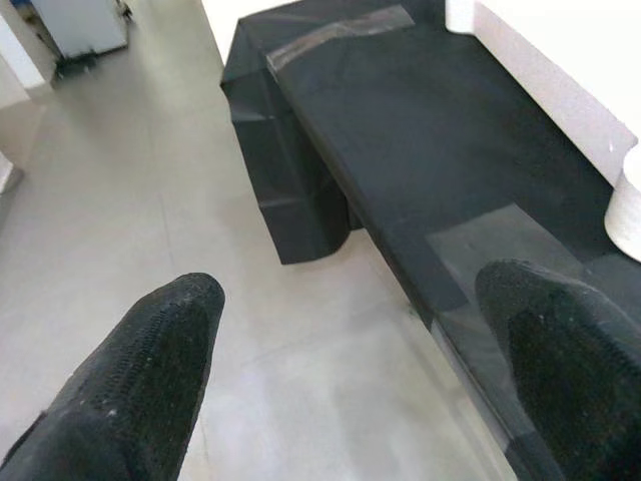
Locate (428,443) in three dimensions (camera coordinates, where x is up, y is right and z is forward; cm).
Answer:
(-37.8, 19.7, 77.8)

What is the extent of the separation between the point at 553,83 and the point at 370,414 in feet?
2.35

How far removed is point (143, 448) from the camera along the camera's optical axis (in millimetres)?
62

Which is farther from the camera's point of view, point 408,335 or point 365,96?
point 408,335

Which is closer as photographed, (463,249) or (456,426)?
(463,249)

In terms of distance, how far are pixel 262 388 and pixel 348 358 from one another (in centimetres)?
19.7

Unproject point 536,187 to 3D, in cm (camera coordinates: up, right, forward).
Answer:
(3.5, 12.8, 24.6)

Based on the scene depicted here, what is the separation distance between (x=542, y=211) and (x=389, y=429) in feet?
2.24

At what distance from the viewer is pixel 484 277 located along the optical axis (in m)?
0.10

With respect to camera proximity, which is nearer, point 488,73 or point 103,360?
point 103,360

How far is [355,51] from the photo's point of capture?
1.331ft

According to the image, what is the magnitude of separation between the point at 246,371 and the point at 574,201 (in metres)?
0.82

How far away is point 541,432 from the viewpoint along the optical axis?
3.06 inches

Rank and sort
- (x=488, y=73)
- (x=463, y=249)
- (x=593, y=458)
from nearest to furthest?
(x=593, y=458), (x=463, y=249), (x=488, y=73)

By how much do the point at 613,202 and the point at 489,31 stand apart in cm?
21.7

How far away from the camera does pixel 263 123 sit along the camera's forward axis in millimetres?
664

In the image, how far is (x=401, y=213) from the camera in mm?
246

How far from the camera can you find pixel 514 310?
3.35 inches

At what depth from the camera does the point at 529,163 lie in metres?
0.26

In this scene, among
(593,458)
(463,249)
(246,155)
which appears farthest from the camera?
(246,155)

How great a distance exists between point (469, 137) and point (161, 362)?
0.883 feet

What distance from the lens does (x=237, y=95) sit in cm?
64.5

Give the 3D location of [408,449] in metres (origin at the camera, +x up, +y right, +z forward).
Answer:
(-0.388, 0.157, 0.774)
